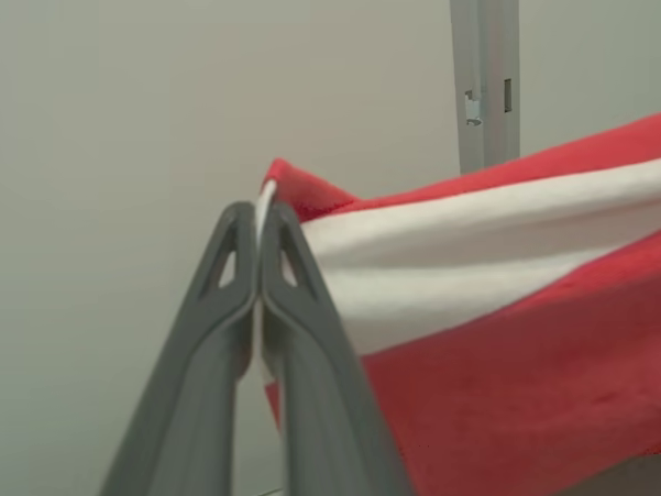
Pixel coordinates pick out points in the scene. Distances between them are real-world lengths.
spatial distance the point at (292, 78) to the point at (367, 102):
3 in
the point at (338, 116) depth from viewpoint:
19 in
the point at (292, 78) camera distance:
18 in
